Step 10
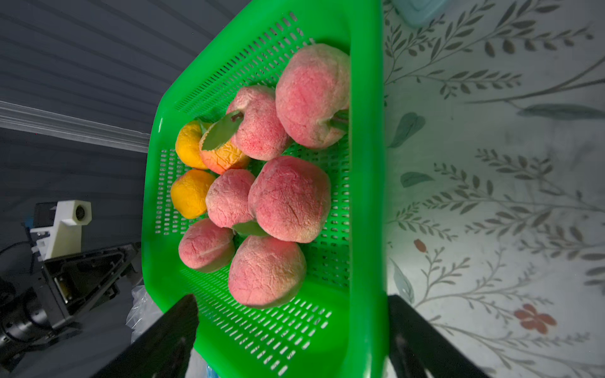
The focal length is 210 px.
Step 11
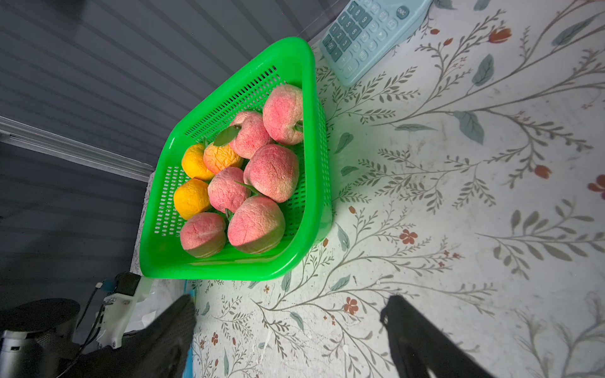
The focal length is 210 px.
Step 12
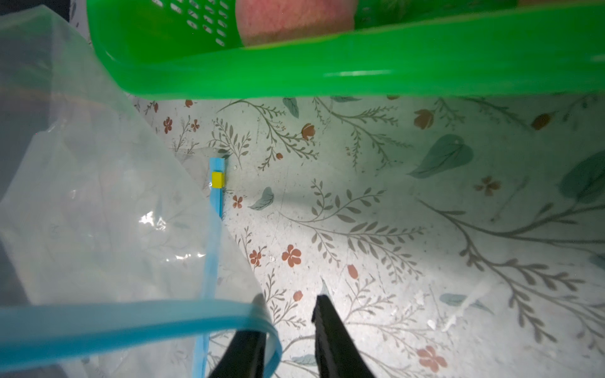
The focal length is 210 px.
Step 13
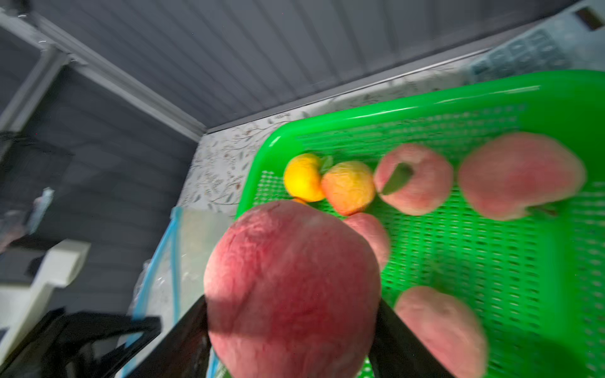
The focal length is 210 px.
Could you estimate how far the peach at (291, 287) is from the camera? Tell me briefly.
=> Roughly 69 millimetres from the viewpoint.
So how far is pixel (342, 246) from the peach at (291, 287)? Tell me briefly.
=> 23 millimetres
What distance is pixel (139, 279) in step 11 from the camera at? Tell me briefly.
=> 326 millimetres, roughly.
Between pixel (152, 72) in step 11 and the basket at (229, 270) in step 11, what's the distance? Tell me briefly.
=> About 446 millimetres.
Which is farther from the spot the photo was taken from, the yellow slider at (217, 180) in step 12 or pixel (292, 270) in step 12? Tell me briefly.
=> Looks like the yellow slider at (217, 180) in step 12.
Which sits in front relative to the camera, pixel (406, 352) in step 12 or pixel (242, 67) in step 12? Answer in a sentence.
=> It looks like pixel (242, 67) in step 12 is nearer.
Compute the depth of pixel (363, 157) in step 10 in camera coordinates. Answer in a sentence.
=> The camera is 97 millimetres from pixel (363, 157) in step 10.
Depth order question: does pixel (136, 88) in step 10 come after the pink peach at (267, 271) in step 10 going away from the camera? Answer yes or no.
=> yes
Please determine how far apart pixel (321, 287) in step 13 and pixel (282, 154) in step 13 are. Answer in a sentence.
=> I get 287 millimetres.
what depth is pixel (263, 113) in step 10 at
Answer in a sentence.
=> Its depth is about 187 millimetres.
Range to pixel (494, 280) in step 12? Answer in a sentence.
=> I'd estimate 116 millimetres.
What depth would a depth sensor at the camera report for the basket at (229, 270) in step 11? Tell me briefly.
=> Approximately 217 millimetres.
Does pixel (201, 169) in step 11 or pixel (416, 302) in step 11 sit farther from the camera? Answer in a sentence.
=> The farther one is pixel (201, 169) in step 11.
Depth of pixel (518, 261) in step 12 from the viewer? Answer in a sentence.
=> It's roughly 112 millimetres from the lens.
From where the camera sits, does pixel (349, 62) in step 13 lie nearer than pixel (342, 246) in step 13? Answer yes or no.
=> no
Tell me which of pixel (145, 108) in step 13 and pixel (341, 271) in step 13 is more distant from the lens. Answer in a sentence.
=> Pixel (145, 108) in step 13, it's more distant.
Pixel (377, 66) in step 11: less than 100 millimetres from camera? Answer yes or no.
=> no
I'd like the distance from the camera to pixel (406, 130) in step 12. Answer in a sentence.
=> The camera is 136 millimetres from pixel (406, 130) in step 12.
